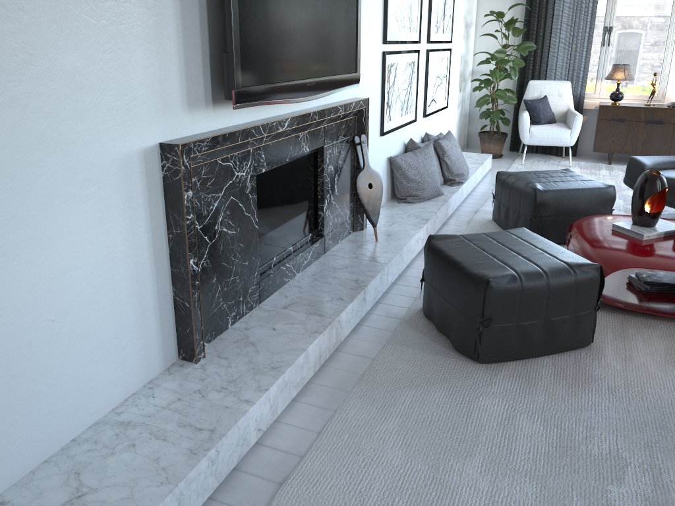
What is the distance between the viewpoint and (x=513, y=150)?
22.2ft

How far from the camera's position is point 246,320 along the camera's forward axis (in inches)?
92.2

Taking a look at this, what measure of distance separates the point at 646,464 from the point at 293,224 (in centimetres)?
170

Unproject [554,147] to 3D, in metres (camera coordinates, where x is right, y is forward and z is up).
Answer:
(2.42, 6.50, 0.92)

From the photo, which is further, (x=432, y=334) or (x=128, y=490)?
(x=432, y=334)

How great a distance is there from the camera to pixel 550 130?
19.3 ft

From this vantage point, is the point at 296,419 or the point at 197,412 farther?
the point at 296,419

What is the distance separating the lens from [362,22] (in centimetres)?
324

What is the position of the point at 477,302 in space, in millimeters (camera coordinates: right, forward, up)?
(540, 2251, -280)

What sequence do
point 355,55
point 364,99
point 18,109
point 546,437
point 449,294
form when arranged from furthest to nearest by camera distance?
point 364,99 → point 355,55 → point 449,294 → point 546,437 → point 18,109

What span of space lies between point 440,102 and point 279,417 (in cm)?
371

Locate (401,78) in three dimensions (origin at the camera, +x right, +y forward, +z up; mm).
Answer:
(437, 3974, 1031)

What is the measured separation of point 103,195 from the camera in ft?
5.37

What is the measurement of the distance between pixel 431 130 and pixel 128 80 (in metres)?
3.62

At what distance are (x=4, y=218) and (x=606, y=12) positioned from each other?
250 inches

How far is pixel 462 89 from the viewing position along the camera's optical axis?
6.45m

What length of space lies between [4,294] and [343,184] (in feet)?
6.62

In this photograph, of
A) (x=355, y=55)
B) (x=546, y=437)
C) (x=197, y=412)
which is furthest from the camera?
(x=355, y=55)

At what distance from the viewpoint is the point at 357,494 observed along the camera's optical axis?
1.65 metres

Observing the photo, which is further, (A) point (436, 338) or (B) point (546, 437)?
(A) point (436, 338)

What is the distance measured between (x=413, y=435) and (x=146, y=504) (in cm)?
86

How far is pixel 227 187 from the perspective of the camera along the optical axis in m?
2.14

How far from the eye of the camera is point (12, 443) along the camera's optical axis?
1461 millimetres
